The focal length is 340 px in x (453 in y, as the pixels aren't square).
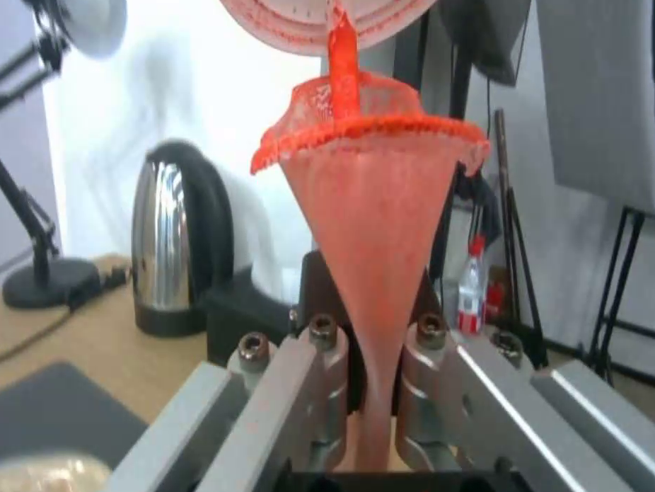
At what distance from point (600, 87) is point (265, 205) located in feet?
3.83

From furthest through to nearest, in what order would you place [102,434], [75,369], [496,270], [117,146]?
[496,270], [117,146], [75,369], [102,434]

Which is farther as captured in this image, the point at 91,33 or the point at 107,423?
the point at 91,33

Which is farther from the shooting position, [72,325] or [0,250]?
[0,250]

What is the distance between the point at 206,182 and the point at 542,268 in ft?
7.80

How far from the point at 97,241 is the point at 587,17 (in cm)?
157.0

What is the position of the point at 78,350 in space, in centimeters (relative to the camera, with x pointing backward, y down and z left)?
(-50.9, 11.8, 37.3)

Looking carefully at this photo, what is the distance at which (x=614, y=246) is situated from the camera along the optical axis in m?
1.89

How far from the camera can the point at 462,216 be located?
53.01 inches

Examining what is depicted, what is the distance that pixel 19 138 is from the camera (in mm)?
906

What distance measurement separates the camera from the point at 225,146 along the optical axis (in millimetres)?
643

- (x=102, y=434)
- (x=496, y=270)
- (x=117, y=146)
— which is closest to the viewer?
(x=102, y=434)

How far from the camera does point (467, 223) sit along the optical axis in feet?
4.42

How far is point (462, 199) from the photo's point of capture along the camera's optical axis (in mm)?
1347

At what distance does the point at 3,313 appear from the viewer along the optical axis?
0.57m

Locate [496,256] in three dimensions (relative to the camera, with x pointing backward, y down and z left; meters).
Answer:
(-2.103, 0.050, -1.047)

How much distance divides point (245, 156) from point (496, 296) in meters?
1.94

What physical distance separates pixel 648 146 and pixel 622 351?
148.8cm

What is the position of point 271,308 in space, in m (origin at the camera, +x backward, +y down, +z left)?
(-0.467, 0.064, 0.076)

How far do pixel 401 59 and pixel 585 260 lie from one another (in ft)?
7.07

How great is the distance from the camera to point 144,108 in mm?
747

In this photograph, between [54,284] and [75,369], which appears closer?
[75,369]

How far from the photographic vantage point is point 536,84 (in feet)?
6.95
